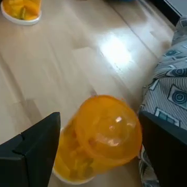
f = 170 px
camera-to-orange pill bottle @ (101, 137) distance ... 9.6 centimeters
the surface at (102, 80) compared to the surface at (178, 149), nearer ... The surface at (178, 149)
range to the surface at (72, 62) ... 19.4 centimeters
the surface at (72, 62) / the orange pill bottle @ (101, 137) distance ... 11.9 centimeters
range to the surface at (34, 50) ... 18.2 centimeters
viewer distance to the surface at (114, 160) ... 9.4 centimeters
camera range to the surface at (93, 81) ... 19.1 centimeters
